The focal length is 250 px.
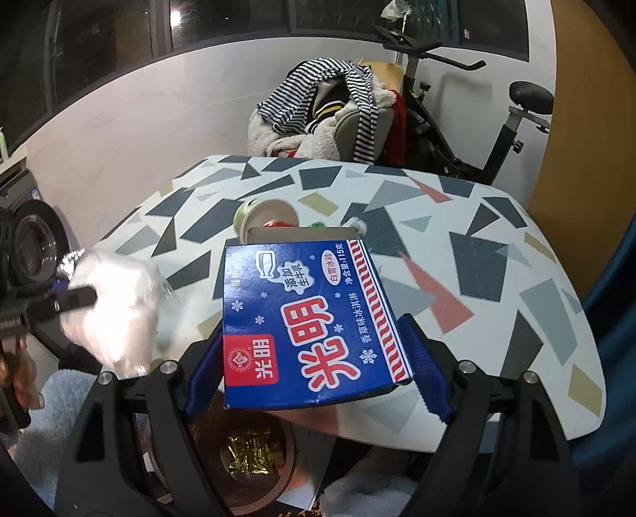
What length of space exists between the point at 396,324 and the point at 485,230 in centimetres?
38.3

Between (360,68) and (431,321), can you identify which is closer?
(431,321)

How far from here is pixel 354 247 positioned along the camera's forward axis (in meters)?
0.132

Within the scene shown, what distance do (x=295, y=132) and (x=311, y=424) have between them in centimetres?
101.3

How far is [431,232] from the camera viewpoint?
0.366m

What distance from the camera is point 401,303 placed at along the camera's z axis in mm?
267

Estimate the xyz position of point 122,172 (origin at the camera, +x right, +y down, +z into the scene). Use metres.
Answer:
(-0.985, -0.418, 0.883)

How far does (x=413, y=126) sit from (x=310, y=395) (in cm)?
123.5

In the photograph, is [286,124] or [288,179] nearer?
[288,179]

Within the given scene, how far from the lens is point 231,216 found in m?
0.435

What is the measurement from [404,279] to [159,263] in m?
0.376

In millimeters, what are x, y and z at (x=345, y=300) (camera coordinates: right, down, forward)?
(13, 21, 111)

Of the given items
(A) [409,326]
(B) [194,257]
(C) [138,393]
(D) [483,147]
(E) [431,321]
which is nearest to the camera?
(C) [138,393]

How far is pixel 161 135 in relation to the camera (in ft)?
2.973

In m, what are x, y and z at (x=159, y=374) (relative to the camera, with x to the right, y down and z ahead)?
(-0.055, 0.041, 0.064)

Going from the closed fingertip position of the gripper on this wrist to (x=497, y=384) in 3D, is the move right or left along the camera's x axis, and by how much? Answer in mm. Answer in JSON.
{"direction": "right", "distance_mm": 64}

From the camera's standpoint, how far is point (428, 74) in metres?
1.033

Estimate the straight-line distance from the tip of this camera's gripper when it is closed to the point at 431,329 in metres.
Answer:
0.167

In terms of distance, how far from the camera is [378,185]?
1.659ft

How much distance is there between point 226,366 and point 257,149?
1063mm

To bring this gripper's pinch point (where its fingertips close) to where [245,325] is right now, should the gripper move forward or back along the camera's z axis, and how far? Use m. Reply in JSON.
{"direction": "back", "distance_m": 0.030}

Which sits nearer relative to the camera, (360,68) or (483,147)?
(360,68)

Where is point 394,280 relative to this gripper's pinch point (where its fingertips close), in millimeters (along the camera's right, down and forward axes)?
(94, -4, 165)

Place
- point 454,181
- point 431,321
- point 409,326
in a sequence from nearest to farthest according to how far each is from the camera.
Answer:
1. point 409,326
2. point 431,321
3. point 454,181

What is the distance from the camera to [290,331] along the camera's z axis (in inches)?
3.96

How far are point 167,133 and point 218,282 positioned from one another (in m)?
1.061

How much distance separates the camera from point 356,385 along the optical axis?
87 mm
